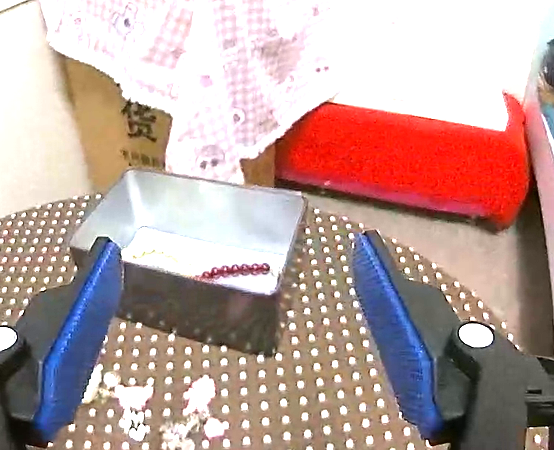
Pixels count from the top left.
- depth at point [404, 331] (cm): 8.7
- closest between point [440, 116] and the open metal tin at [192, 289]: open metal tin at [192, 289]
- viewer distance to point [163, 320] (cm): 30.9
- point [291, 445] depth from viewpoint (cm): 25.8
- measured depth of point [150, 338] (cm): 31.4
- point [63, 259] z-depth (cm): 36.4
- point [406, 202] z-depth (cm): 143.5
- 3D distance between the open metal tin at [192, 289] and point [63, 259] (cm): 15.6
